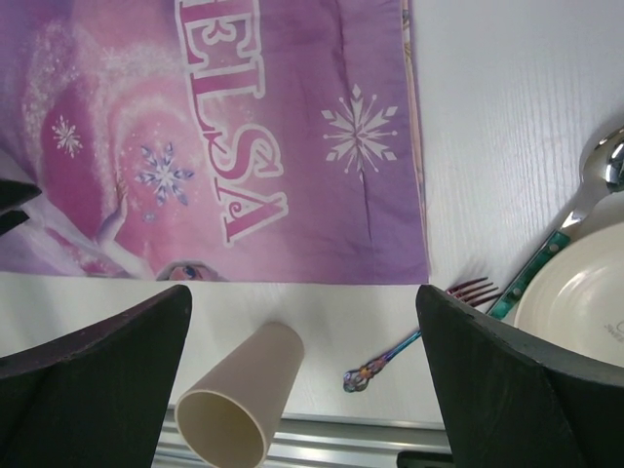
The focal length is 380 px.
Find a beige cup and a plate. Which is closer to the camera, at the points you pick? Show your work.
Beige cup: pixel (228, 414), depth ≈ 36.2 cm
Plate: pixel (570, 306), depth ≈ 31.2 cm
Compare the depths: 31.2 < 36.2
Closer to the camera: plate
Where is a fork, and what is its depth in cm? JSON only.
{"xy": [478, 292], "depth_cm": 33.3}
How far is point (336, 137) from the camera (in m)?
0.324
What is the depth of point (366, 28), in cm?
29.2
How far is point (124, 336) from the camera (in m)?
0.095
